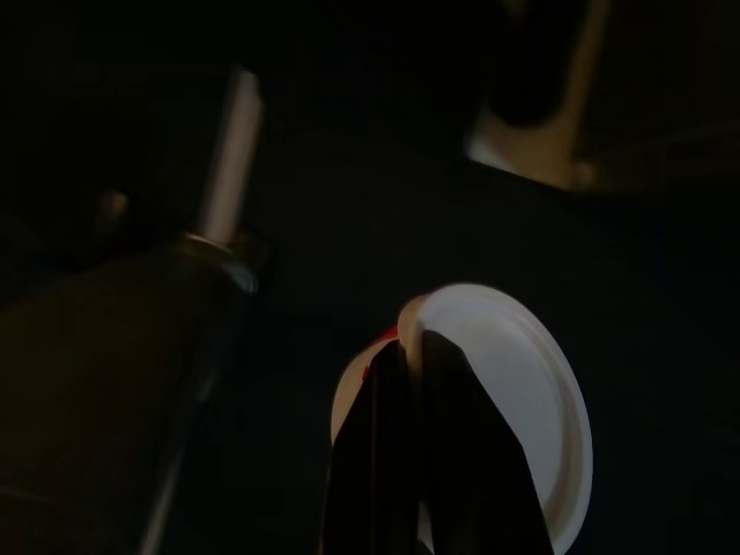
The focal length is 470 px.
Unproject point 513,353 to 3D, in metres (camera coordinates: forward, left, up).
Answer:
(0.136, -0.042, -0.024)

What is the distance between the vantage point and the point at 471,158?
58.1cm

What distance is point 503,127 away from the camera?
1.890 feet

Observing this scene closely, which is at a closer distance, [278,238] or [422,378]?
[422,378]

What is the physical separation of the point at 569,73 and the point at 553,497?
55.3cm

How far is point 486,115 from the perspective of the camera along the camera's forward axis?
0.578 m

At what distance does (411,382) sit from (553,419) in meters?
0.070

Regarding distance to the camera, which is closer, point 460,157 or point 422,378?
point 422,378

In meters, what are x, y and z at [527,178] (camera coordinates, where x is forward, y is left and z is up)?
(0.586, -0.197, 0.114)

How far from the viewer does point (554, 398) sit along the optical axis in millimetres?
134

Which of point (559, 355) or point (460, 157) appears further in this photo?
point (460, 157)

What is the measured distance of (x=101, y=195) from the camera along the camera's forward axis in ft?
1.752

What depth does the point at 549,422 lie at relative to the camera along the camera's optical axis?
0.132 metres

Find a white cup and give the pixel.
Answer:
(526, 434)

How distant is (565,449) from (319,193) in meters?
0.474

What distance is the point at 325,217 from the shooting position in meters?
0.571

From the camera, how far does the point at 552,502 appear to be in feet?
0.406
